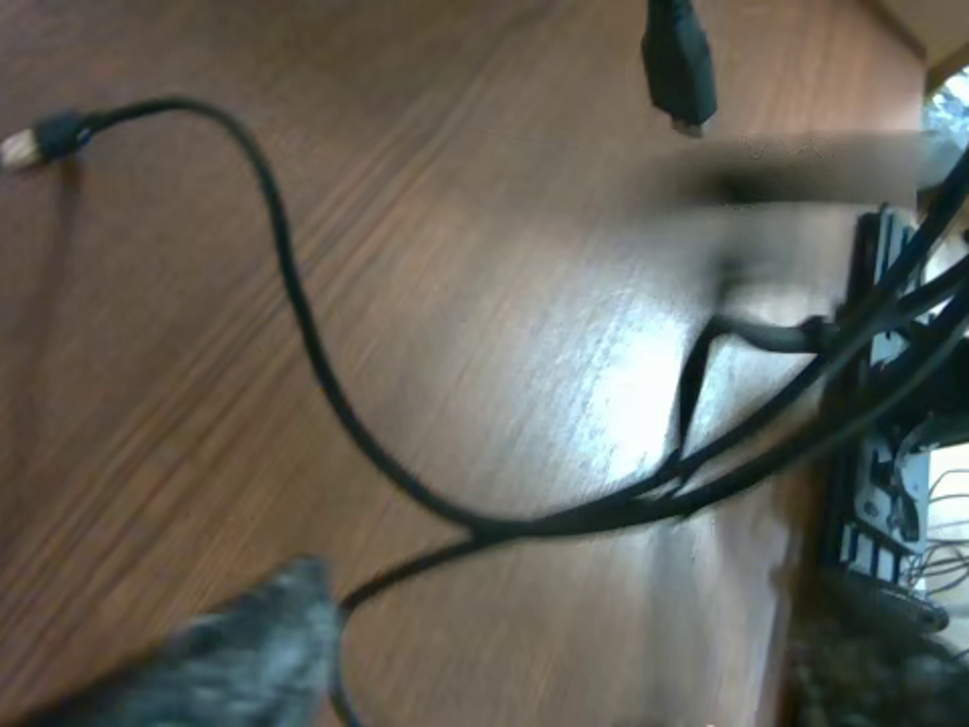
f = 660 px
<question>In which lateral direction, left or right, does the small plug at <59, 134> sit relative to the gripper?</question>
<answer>left</answer>
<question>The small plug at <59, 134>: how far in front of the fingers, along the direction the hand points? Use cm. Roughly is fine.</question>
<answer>22 cm</answer>
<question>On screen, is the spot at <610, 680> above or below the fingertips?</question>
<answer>below</answer>
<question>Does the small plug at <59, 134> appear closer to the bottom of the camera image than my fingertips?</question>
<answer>no</answer>
